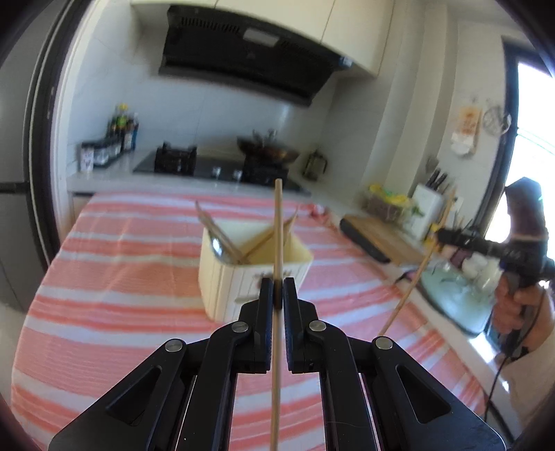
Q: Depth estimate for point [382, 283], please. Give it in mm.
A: 545 millimeters
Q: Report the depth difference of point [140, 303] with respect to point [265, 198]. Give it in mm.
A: -465 millimeters
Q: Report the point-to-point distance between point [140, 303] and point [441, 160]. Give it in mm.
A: 1367 millimeters
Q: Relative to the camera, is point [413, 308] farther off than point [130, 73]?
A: no
